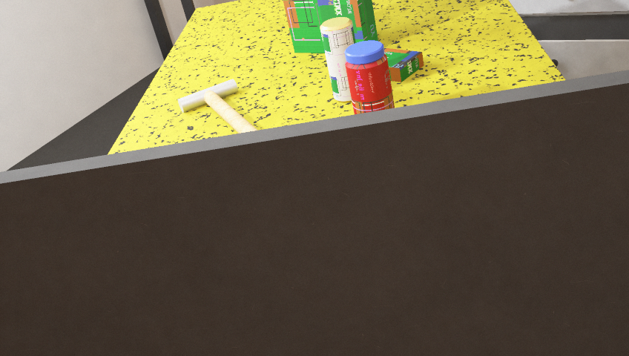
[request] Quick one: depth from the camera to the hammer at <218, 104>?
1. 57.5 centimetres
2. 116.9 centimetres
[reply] 2
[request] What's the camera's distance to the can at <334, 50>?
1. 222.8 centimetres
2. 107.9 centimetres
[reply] 2
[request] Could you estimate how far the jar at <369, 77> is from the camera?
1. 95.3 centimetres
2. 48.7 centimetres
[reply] 1
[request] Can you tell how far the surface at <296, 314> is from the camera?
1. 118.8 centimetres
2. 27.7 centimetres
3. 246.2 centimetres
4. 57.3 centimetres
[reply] 4
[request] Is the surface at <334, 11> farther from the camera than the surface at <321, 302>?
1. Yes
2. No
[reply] 1
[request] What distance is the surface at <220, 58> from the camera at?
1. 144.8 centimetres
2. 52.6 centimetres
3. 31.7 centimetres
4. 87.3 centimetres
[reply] 1
